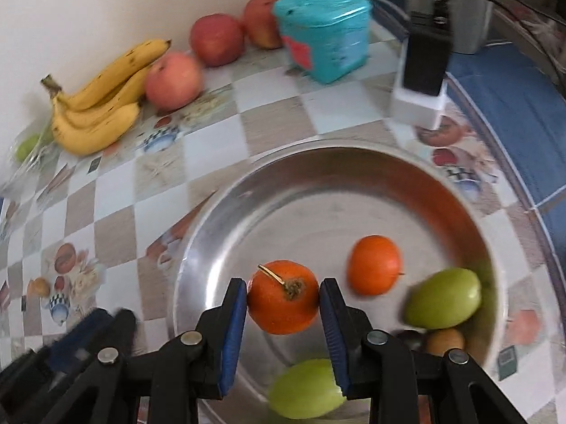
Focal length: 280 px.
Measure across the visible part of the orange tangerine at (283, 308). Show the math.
Real size: about 3.5 cm
Opposite edges: (283, 260), (283, 335)
Size in the image = 335 - 260 = 75 px
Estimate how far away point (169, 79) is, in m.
0.266
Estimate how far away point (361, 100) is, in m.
0.255
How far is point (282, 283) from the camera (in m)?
0.118
